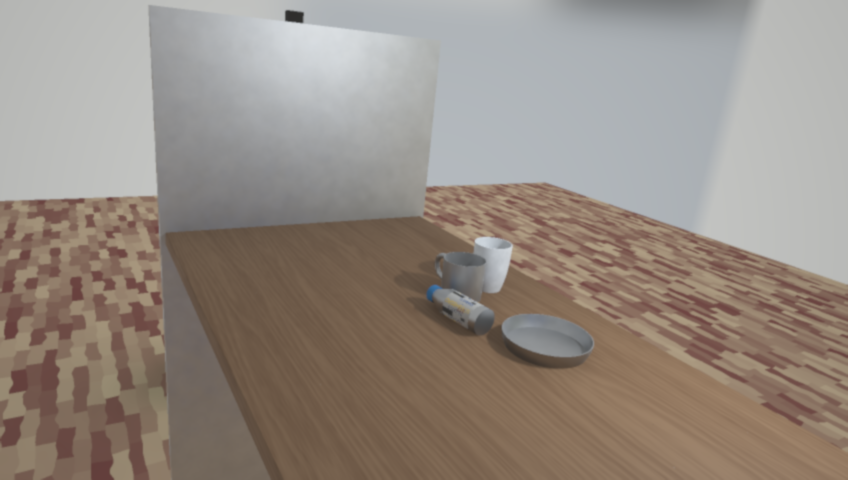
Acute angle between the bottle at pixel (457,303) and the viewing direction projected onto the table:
41°
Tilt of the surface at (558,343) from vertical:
90°
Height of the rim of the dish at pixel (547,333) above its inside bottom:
2.1 cm
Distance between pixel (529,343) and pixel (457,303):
13.1 cm
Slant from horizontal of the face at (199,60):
90°
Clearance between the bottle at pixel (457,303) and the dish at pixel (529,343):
1.6 cm
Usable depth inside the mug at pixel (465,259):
6.8 cm
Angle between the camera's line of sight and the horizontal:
18°
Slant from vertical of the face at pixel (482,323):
0°
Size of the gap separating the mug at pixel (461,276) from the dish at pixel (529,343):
10.1 cm
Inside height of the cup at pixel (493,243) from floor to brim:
8.8 cm
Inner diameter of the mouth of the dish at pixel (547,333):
14.0 cm
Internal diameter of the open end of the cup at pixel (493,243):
6.9 cm
